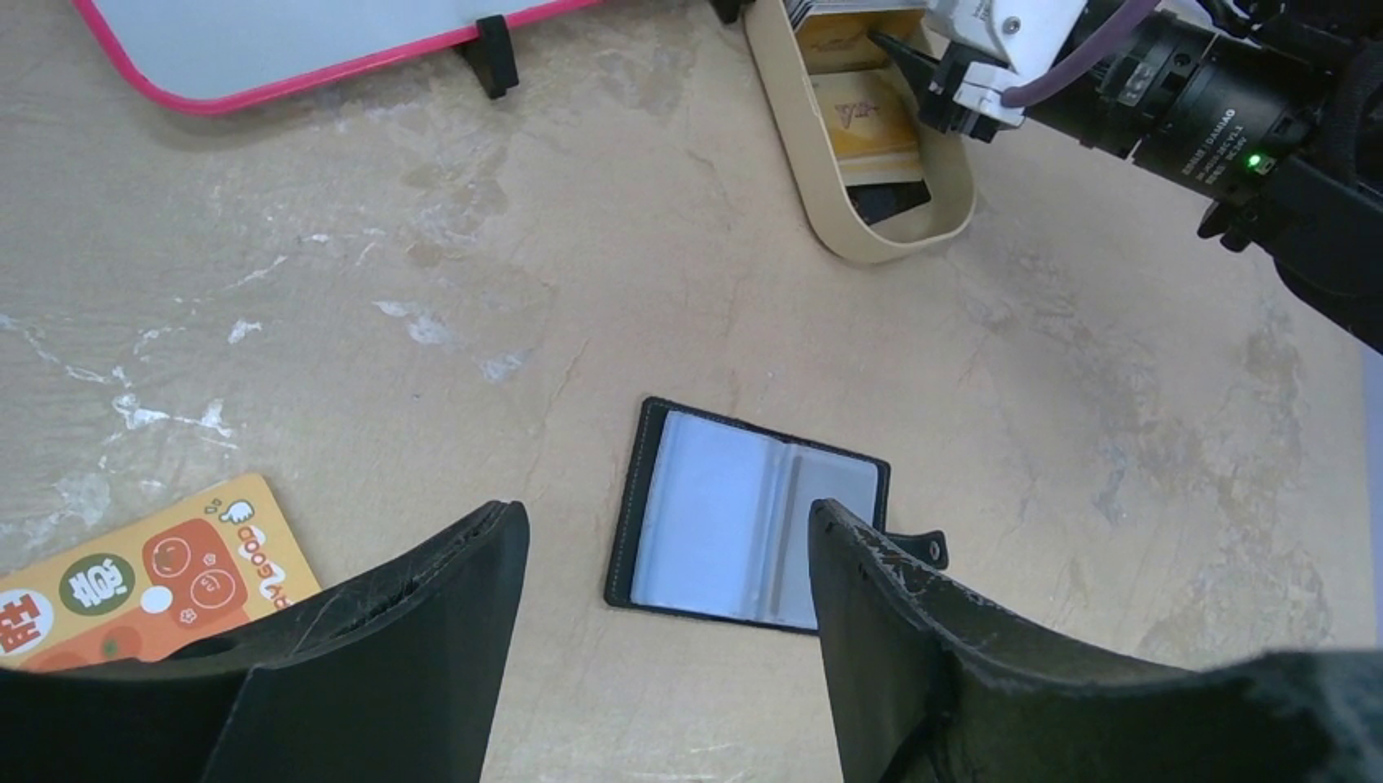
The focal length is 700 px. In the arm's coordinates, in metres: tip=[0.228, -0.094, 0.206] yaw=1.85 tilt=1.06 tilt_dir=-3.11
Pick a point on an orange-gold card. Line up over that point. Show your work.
Orange-gold card: at (199, 570)
Spot straight below the gripper: (513, 522)
Offset right in the image ≈ -0.119 m
Offset up in the image ≈ -0.019 m
Image right, in the arm's axes = (cos(yaw), sin(yaw)) = (cos(1.85), sin(1.85)) = (-0.276, 0.961)
Image up, in the arm's axes = (-sin(yaw), cos(yaw)) = (-0.961, -0.276)
Move = offset right × image right + offset up × image up = -0.119 × (-0.276, 0.961) + (-0.019) × (-0.961, -0.276) = (0.051, -0.109) m
New position = tip + move = (0.228, -0.094) + (0.051, -0.109) = (0.279, -0.203) m
Distance to move = √(0.051² + (-0.109)²) = 0.120 m
Lined up before moving (within 0.02 m)? 0.120 ≥ 0.02, so no
